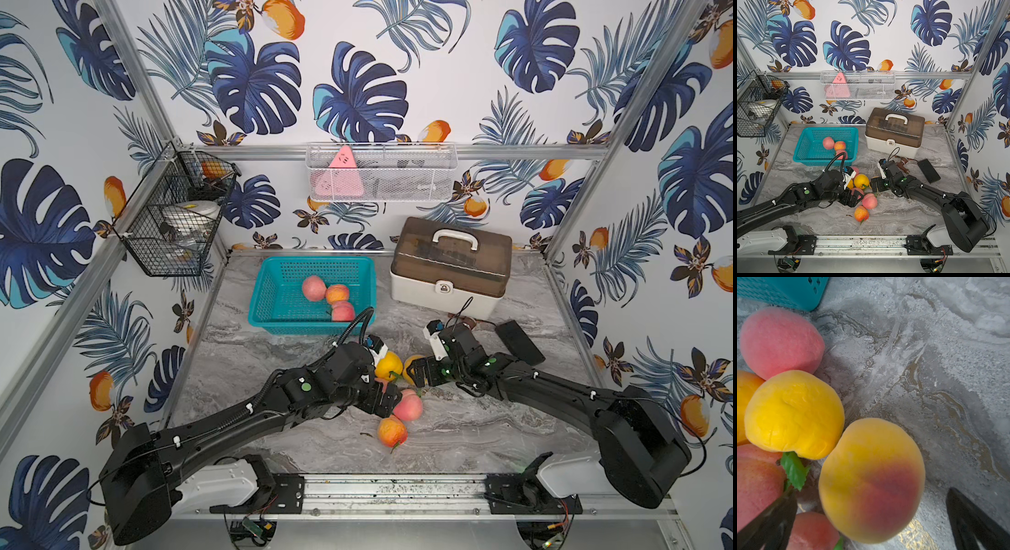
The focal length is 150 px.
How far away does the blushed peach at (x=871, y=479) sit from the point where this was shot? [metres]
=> 0.089 metres
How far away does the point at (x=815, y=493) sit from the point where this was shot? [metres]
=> 0.177 metres
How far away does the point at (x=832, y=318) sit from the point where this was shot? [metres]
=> 0.199 metres
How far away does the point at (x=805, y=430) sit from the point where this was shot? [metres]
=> 0.117 metres
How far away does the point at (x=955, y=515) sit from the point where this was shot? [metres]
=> 0.089 metres
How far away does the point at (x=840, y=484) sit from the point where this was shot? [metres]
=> 0.092 metres
